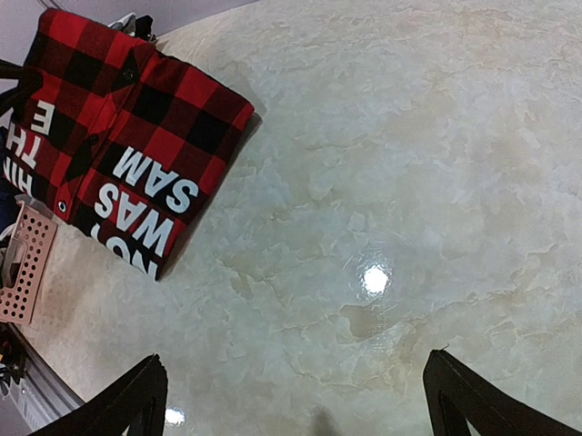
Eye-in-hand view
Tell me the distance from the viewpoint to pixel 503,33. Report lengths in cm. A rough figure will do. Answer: 27
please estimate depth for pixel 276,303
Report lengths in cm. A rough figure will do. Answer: 25
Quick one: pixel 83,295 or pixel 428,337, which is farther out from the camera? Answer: pixel 83,295
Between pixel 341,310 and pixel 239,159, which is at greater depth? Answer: pixel 239,159
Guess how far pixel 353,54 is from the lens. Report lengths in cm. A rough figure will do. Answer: 33
